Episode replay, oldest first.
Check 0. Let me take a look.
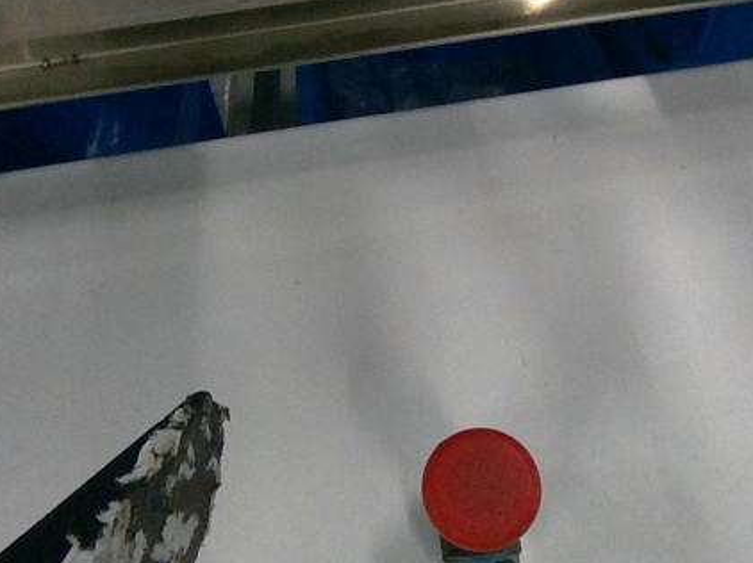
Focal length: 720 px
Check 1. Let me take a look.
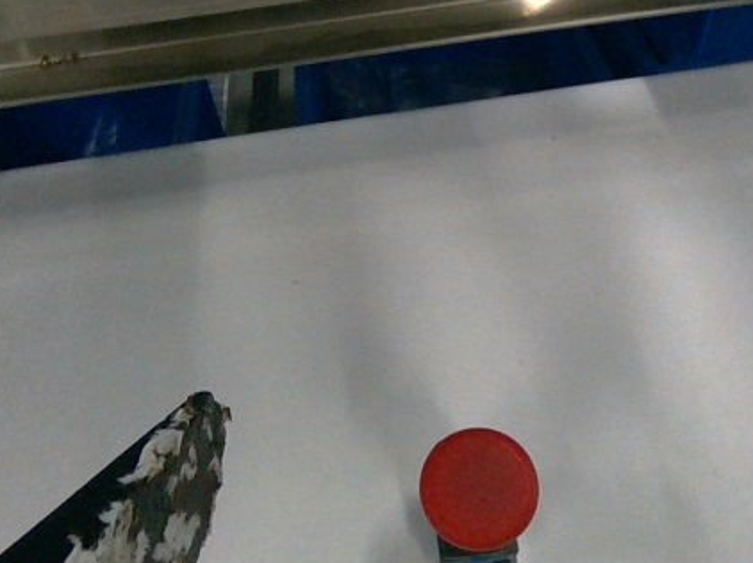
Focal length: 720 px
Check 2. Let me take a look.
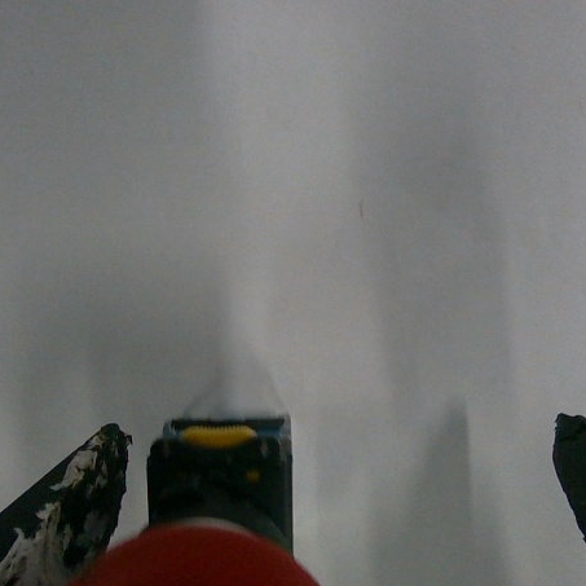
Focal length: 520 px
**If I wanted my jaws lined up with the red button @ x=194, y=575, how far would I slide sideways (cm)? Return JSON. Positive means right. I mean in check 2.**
{"right_cm": -2.1}

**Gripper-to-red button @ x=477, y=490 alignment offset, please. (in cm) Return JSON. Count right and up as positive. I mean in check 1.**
{"right_cm": -0.4, "up_cm": -11.0}

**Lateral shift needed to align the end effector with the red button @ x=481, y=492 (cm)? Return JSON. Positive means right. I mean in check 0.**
{"right_cm": -0.3}

